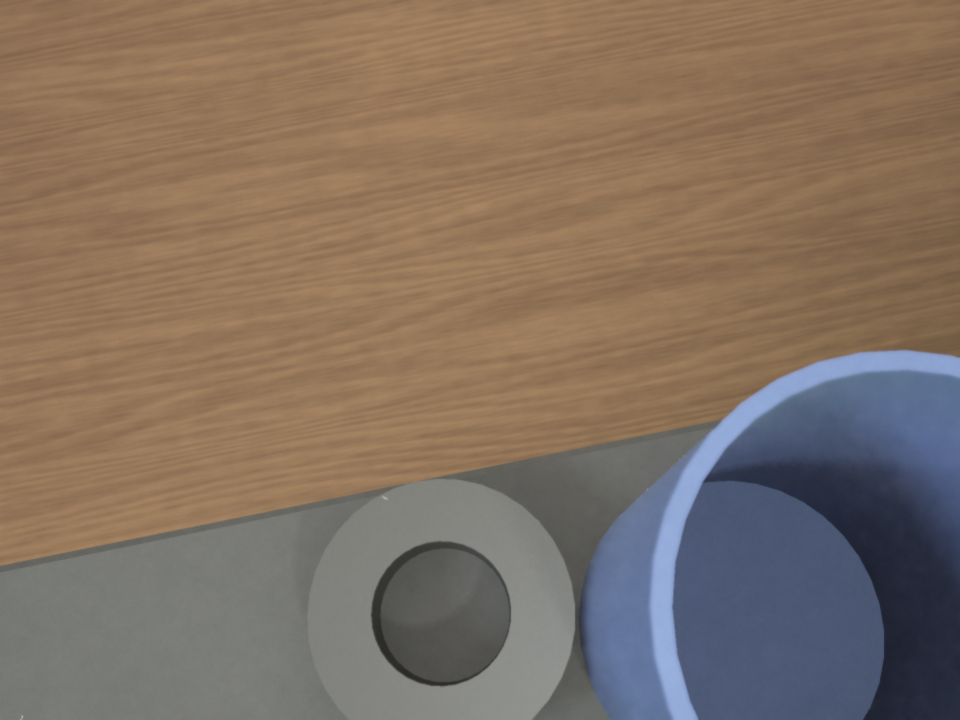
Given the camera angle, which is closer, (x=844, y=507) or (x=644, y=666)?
(x=644, y=666)

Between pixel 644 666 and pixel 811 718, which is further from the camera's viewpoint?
pixel 811 718

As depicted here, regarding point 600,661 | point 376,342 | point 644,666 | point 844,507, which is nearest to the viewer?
point 644,666

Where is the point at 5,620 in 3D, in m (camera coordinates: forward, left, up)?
(0.231, 0.118, -0.065)

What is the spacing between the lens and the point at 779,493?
23.4 cm

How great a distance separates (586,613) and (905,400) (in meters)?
0.09

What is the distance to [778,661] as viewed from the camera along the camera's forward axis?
22.3 centimetres

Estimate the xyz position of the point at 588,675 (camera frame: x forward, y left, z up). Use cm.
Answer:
(22.4, -2.6, -7.6)

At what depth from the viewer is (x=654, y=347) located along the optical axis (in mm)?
1065

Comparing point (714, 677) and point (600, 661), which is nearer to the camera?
point (600, 661)

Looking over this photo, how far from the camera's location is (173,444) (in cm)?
103.8

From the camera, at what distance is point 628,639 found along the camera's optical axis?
0.15 metres

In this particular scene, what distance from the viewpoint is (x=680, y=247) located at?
3.607 feet

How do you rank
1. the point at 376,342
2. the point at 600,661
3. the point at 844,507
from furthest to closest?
the point at 376,342 → the point at 844,507 → the point at 600,661

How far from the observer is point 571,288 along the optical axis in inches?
42.76

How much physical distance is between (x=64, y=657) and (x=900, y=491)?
0.20 meters

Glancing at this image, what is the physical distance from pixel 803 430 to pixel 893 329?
984 mm

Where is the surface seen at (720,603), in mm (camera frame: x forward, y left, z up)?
(227, -59, -59)

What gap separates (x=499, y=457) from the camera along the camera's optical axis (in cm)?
103.0

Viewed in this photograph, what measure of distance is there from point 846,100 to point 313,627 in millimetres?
1129

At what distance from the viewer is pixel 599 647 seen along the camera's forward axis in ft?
0.62

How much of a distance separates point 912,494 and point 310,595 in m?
0.13

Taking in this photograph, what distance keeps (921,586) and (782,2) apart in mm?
1152
